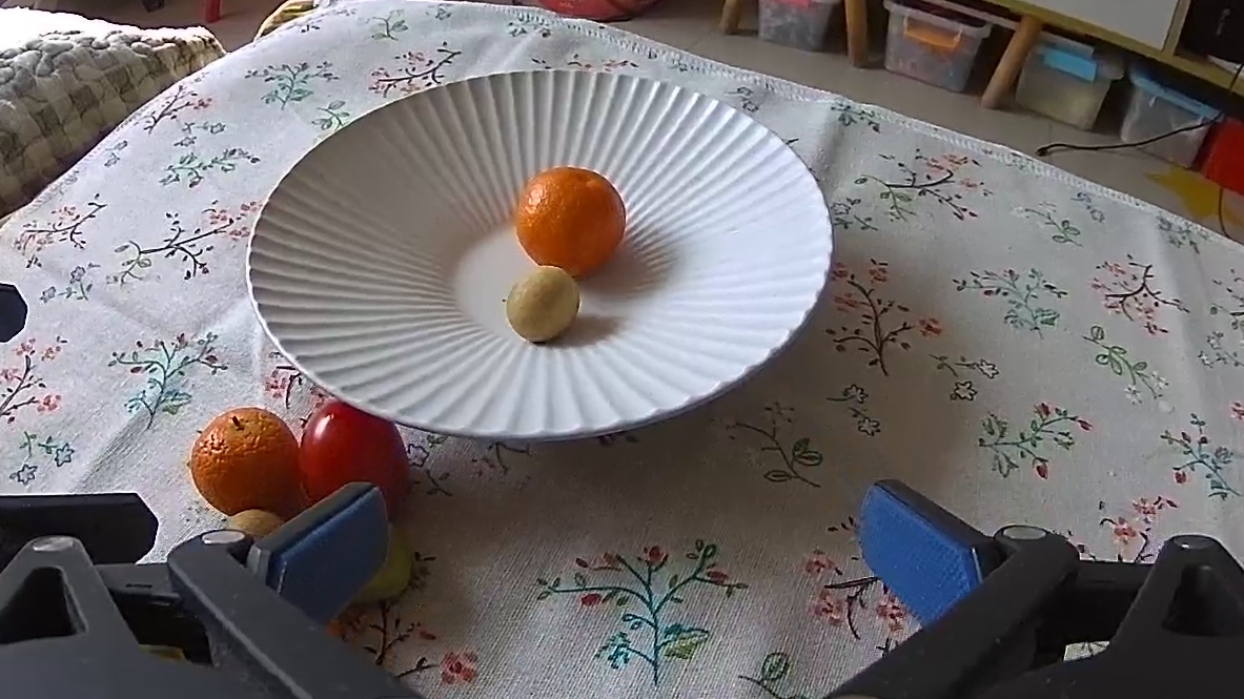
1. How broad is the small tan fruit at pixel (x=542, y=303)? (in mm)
approximately 28 millimeters
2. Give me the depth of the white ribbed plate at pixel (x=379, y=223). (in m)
approximately 0.300 meters
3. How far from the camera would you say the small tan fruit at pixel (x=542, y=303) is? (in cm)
approximately 27.0 centimeters
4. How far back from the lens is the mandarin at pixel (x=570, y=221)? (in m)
approximately 0.281 meters
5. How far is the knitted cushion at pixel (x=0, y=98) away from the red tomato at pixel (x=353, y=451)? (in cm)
approximately 37.7 centimeters
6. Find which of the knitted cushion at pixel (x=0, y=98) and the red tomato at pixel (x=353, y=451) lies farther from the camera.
the knitted cushion
